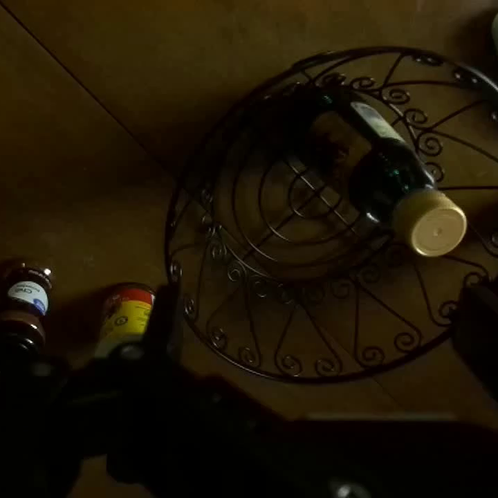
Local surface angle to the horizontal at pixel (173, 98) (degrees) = 0
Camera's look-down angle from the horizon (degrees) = 58
